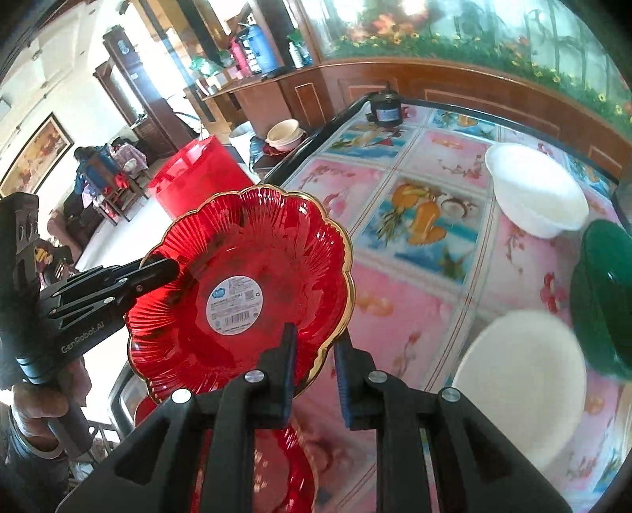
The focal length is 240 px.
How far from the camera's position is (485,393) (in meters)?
0.134

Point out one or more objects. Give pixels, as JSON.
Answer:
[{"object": "white plate", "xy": [521, 395]}]

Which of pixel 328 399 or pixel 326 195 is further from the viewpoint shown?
pixel 326 195

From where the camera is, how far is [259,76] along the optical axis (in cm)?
114.2

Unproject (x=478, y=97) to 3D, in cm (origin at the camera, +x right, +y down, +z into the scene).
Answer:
(70.6, -72.7, 67.1)

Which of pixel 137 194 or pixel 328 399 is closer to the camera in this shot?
pixel 328 399

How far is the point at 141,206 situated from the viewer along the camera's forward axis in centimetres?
241.9

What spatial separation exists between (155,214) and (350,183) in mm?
2505

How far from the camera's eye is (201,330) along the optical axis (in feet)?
0.509

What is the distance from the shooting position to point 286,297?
0.152 metres

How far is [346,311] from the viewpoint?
0.110m

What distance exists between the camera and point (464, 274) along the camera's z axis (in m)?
0.206

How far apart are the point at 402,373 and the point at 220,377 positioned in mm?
143

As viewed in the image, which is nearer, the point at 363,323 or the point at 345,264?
the point at 345,264

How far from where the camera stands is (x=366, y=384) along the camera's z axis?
0.242 feet

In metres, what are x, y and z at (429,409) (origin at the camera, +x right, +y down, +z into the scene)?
(0.038, 0.047, 0.063)

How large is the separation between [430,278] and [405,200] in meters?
0.109

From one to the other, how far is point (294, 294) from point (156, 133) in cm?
404.6
